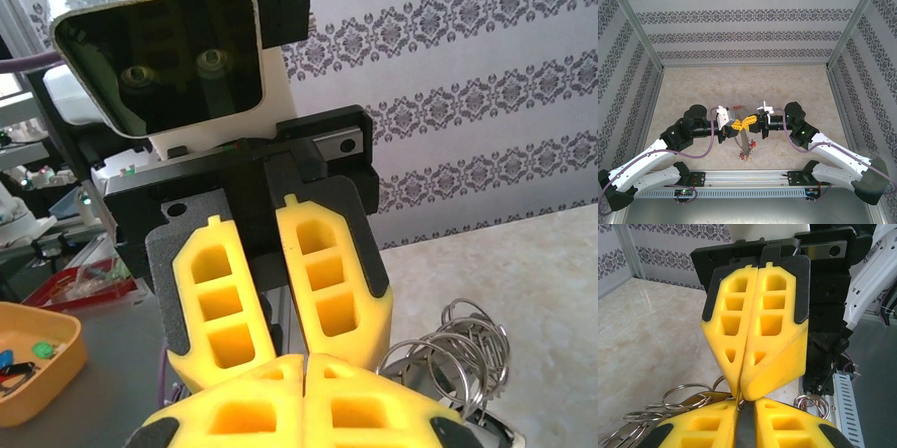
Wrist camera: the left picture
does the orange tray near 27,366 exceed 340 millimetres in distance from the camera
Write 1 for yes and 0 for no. 1
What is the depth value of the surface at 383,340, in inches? 4.2
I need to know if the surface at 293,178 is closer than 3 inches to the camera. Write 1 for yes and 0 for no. 0
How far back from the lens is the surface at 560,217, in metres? 0.648
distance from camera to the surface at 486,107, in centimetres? 65.6
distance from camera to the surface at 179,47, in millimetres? 97
